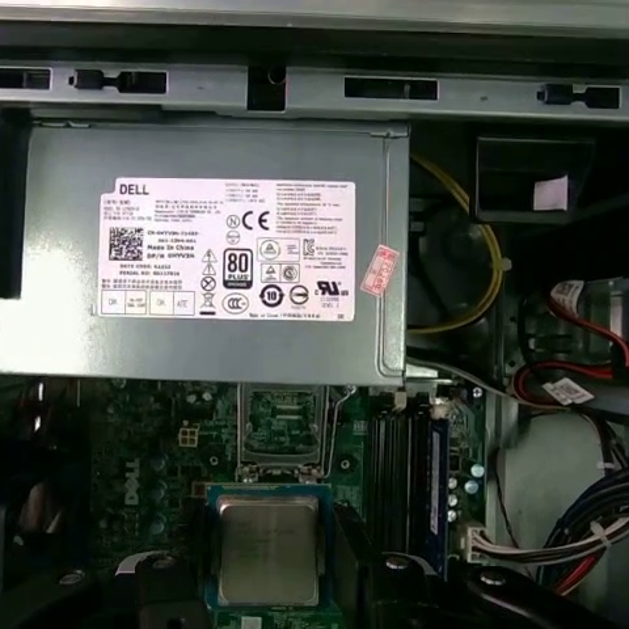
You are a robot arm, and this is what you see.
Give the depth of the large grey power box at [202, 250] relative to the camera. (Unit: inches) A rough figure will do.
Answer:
About 6 in from the camera.
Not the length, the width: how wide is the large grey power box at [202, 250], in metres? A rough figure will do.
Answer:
It measures about 0.08 m.
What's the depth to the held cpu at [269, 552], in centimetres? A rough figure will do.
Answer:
The camera is 15 cm from the held cpu at [269, 552].
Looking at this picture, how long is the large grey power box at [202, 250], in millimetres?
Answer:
I'd say 116 mm.
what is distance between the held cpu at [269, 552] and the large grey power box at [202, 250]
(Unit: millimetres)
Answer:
Around 92 mm, point to point.
